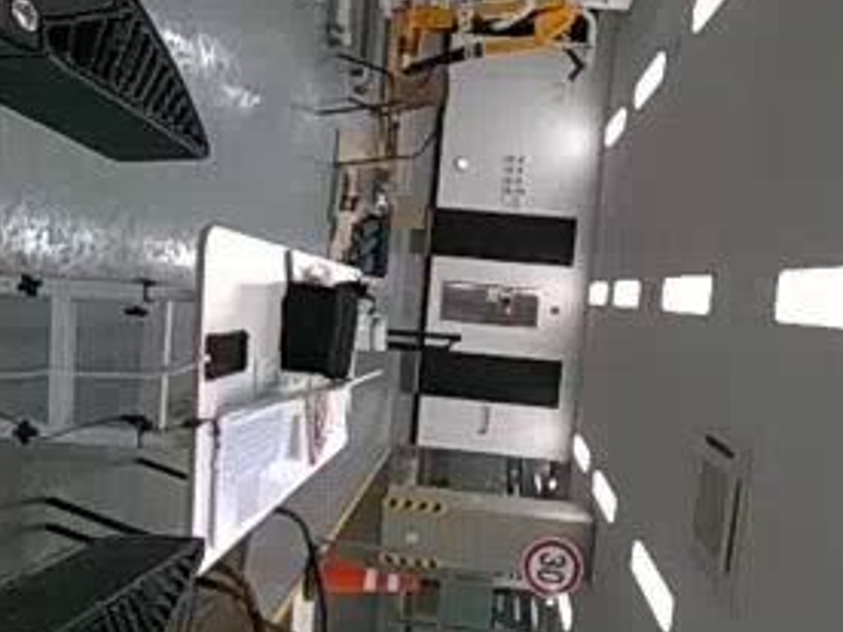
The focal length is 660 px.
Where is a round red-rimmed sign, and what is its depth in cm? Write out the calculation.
Position in the image: (551, 560)
Endpoints: (523, 566), (581, 566)
Apparent span = 581 - 523 = 58 px
True span ~ 46.8 cm
Depth = focal length * true span / apparent span = 660 * 46.8 / 58 = 532.6 cm
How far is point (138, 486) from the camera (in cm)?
226.2
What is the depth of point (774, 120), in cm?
376.4
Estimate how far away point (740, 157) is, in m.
4.19
